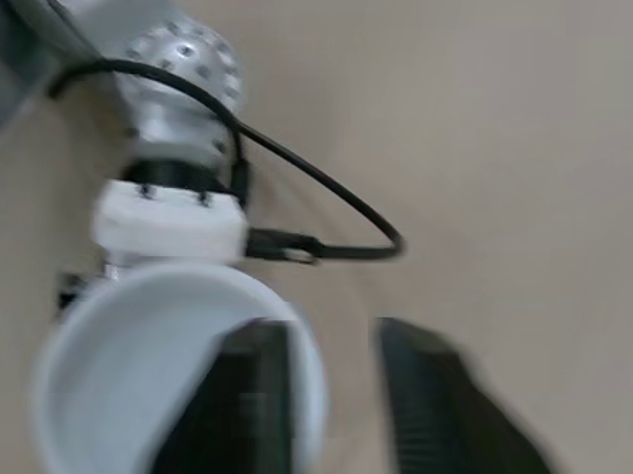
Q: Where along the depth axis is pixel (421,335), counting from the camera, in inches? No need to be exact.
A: 4 inches from the camera.
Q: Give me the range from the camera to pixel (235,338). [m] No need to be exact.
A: I'd estimate 0.08 metres.
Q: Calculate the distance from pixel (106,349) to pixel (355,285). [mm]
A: ~182 millimetres
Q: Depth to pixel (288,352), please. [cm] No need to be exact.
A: Approximately 8 centimetres.
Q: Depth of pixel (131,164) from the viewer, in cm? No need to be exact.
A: Depth: 23 centimetres.
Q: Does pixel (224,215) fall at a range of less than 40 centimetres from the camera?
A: yes
